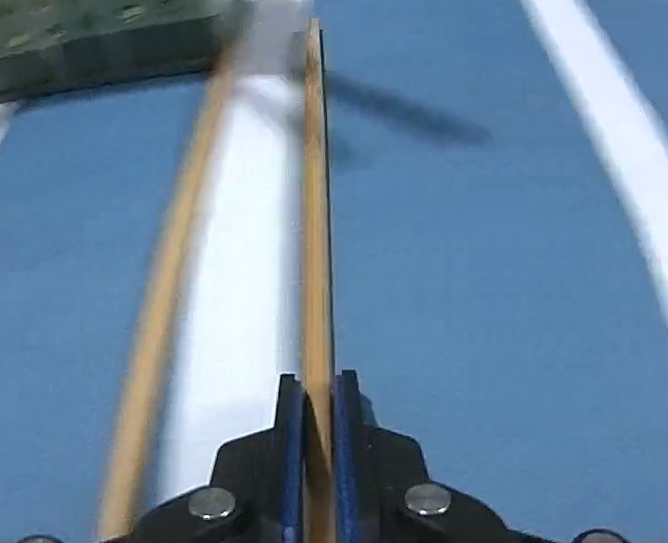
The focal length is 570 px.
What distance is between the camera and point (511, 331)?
14.1cm

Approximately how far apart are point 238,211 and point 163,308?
0.130ft

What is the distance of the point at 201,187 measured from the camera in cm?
17.9

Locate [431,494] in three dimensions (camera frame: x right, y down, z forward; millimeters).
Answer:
(14, 32, 76)

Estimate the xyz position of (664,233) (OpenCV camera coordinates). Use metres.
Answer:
(0.102, -0.011, 0.154)

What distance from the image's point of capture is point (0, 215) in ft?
0.599

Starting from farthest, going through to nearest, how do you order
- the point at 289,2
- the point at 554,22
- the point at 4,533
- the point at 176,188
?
the point at 289,2, the point at 554,22, the point at 176,188, the point at 4,533

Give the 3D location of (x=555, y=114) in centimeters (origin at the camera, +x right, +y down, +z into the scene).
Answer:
(8.0, -5.6, 18.8)

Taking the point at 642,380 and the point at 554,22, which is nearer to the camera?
the point at 642,380

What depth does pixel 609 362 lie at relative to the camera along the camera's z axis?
0.435 feet

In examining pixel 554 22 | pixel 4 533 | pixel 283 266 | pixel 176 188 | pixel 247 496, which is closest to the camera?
pixel 247 496

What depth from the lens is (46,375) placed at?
143 millimetres

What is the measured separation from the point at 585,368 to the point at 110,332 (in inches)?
5.02

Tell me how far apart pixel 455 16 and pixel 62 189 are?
17.9 cm

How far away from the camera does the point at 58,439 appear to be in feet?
0.433

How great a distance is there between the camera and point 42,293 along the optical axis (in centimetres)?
16.0

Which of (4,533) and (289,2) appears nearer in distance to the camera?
(4,533)

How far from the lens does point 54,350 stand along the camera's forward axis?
14.8cm

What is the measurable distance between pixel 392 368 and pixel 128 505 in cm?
7.2

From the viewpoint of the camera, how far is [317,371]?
135 millimetres

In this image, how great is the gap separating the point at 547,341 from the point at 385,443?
0.066 metres

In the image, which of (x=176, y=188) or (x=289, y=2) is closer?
(x=176, y=188)

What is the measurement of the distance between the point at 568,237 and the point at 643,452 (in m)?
0.066
